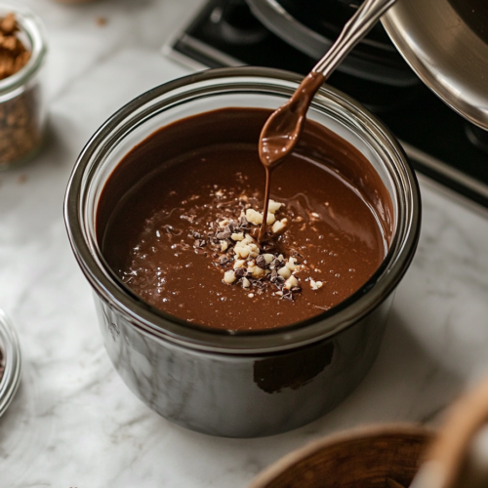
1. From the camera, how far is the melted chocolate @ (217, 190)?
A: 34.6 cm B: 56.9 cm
B
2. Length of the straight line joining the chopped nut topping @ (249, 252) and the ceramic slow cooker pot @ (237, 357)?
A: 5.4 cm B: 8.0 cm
B
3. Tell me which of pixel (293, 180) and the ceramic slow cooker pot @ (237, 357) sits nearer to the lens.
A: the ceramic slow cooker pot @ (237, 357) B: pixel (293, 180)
A
